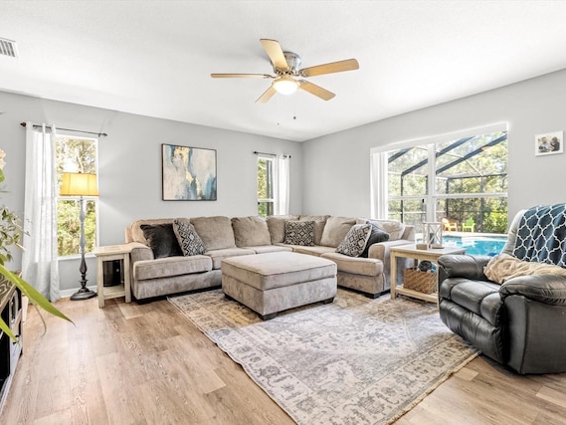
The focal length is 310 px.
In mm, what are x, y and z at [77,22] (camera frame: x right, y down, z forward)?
(-1462, -1351, 2269)

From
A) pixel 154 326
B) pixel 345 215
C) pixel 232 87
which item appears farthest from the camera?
pixel 345 215

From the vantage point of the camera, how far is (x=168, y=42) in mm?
2514

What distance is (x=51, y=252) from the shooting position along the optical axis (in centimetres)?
373

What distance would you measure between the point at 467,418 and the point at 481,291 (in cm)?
87

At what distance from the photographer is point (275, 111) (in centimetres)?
425

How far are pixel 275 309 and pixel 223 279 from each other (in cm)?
87

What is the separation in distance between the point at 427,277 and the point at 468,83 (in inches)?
82.5

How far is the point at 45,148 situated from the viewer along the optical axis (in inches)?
146

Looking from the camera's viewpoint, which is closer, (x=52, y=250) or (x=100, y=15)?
(x=100, y=15)

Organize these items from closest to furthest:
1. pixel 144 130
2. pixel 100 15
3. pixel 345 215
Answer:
1. pixel 100 15
2. pixel 144 130
3. pixel 345 215

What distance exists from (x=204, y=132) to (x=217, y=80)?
6.03ft

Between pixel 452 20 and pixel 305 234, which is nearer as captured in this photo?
pixel 452 20

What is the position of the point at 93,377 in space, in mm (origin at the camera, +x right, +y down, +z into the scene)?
(-1202, 1046, 2019)

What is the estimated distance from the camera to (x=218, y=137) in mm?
5105

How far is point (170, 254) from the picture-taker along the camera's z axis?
3795 mm

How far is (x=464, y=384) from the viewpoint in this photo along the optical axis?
184 centimetres

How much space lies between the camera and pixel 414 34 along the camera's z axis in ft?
7.76

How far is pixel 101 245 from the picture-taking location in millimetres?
4113

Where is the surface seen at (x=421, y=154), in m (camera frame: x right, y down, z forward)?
(1.92, -0.80, 4.28)

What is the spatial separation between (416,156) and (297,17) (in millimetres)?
2862

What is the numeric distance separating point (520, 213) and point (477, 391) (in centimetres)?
165
